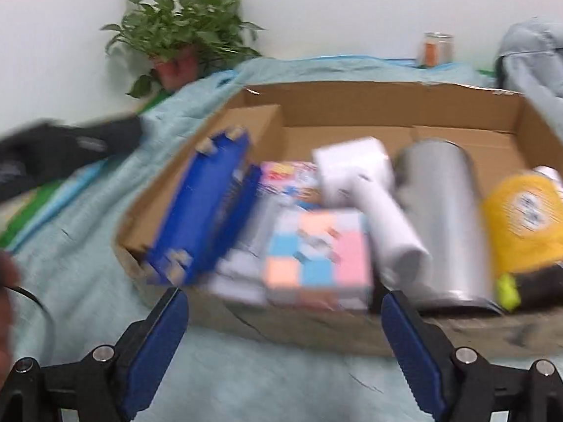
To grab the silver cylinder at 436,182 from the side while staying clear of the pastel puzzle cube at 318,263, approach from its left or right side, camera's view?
right

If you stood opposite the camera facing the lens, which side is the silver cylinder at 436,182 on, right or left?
left

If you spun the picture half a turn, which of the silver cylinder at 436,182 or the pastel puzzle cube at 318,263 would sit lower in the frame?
the silver cylinder

